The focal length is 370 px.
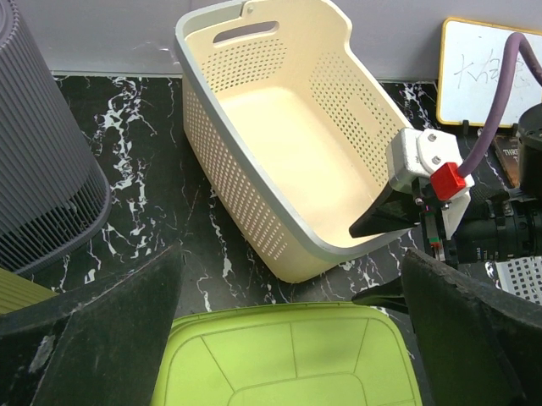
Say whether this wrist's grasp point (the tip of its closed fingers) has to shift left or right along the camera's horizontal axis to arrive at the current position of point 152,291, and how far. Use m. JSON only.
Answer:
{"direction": "left", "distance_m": 0.045}

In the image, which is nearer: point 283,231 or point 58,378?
point 58,378

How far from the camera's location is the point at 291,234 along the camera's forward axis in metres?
0.414

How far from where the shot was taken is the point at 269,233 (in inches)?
18.25

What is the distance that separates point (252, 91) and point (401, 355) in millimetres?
494

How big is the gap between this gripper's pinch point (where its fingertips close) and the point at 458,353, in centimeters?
7.1

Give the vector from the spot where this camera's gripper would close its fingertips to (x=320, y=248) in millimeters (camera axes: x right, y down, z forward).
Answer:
(42, 26, 219)

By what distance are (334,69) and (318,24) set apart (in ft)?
0.243

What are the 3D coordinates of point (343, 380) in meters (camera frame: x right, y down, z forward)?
(0.087, 0.212, 0.429)

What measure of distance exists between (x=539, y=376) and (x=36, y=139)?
377 millimetres

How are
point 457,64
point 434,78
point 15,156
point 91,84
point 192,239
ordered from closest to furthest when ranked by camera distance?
point 15,156, point 192,239, point 91,84, point 457,64, point 434,78

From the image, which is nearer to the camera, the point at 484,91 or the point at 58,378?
the point at 58,378

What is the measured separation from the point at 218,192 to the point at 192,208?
1.81 inches

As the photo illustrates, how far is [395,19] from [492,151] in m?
0.362

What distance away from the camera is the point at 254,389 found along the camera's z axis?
40.4 cm

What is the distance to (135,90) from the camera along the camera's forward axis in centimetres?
63.6

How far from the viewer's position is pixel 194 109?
500mm

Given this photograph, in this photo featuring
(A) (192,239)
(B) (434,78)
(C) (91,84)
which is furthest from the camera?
(B) (434,78)

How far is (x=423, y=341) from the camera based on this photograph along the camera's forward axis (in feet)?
0.401

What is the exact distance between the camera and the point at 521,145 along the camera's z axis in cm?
24.2

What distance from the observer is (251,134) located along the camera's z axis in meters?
0.641

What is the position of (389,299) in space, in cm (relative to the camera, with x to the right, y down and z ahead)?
(10.9, 8.8, 32.6)

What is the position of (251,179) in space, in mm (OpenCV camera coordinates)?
(-20, -25, 404)

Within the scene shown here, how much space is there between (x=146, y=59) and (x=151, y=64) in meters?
0.011

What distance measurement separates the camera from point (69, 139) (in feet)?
1.236

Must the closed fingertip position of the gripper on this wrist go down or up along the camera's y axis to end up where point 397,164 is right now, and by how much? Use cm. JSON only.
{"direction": "up", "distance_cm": 4.7}

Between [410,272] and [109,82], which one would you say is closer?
[410,272]
